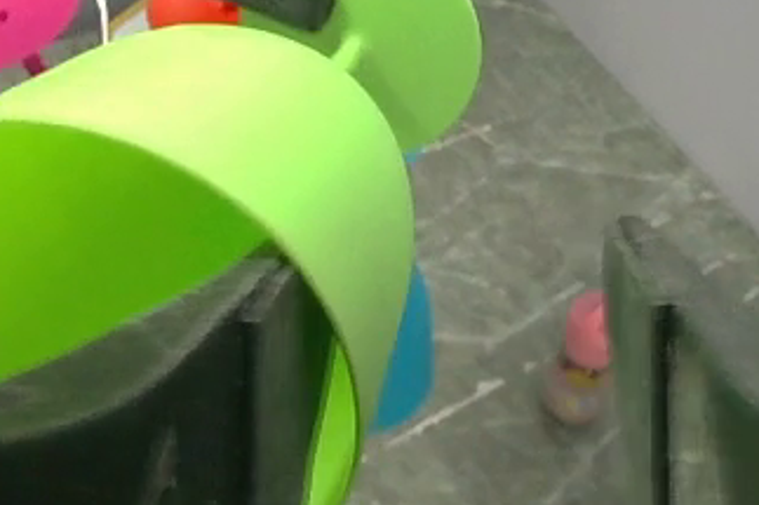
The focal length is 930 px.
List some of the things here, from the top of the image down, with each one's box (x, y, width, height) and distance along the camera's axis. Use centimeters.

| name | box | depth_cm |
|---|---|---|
| blue plastic cup | [369, 268, 66, 167] | 46.7 |
| pink bottle | [543, 289, 68, 136] | 63.5 |
| pink disc | [564, 289, 47, 82] | 59.1 |

